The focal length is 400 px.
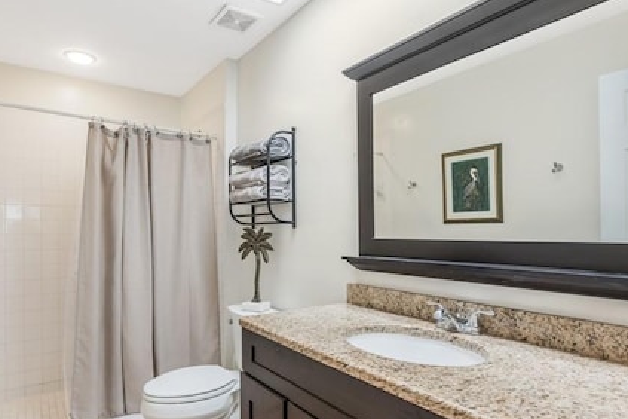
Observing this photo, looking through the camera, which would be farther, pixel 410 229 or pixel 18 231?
pixel 18 231

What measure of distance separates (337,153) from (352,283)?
58 centimetres

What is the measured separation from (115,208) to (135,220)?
5.4 inches

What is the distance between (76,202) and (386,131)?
7.76 ft

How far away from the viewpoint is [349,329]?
131cm

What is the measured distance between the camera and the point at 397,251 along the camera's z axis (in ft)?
5.00

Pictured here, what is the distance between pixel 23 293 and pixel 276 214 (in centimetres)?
191

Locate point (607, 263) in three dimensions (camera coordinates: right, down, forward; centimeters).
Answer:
(71, 13, 104)

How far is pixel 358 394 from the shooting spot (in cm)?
97

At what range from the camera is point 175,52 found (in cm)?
245

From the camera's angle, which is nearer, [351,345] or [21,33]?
[351,345]

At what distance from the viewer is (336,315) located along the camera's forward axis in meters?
1.50

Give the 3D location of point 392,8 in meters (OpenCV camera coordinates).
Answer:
(0.30, -0.78, 1.59)

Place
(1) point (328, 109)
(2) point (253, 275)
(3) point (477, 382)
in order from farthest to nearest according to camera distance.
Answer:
(2) point (253, 275), (1) point (328, 109), (3) point (477, 382)

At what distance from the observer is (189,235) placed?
2507 mm

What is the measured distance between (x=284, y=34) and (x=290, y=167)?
0.75 m

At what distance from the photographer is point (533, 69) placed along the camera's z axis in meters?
1.20

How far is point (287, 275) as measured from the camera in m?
2.11

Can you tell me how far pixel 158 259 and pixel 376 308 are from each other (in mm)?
1468

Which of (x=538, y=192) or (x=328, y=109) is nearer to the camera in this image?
(x=538, y=192)

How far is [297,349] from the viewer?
3.76 ft

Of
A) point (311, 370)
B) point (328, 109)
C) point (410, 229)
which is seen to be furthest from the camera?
point (328, 109)

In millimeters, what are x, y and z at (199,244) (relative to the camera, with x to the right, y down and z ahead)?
(-768, 233, 2546)
